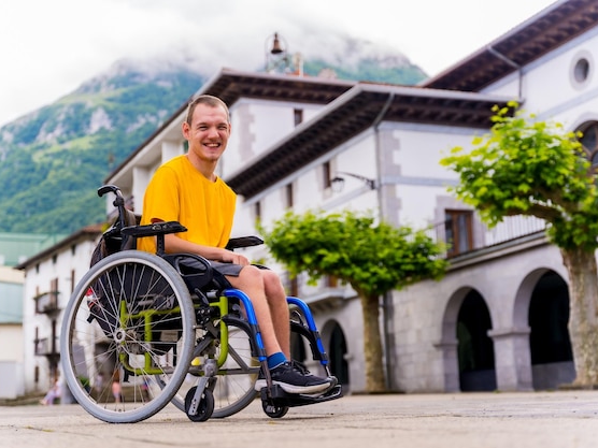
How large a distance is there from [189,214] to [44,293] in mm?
50850

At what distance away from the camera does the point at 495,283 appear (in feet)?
69.0

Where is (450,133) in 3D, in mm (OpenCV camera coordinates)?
(3982, -2381, 25371)

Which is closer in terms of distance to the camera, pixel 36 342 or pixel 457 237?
pixel 457 237

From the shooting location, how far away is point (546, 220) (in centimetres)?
1614

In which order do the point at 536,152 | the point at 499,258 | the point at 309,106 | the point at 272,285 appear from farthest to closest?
the point at 309,106 > the point at 499,258 > the point at 536,152 > the point at 272,285

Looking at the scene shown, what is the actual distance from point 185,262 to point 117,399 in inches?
32.3

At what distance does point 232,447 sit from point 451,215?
23471 mm

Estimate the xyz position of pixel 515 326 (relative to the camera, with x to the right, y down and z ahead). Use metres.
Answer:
(4.59, 2.16, 20.39)

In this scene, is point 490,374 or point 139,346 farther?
point 490,374

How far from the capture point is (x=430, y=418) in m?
3.76

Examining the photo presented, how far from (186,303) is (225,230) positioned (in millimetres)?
857

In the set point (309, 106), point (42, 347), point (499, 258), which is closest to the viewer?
point (499, 258)

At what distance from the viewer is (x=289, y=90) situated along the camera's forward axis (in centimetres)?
3215

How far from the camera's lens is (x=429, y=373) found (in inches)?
895

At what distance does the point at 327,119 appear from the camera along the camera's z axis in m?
26.1

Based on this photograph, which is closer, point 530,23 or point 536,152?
point 536,152

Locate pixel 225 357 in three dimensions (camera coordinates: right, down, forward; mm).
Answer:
(-325, 588, 4240)

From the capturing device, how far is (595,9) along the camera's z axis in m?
20.7

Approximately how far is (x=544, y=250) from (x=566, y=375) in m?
4.41

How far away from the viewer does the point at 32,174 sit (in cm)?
7923

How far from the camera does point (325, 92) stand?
3279 cm

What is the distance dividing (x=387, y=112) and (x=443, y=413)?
67.5 feet
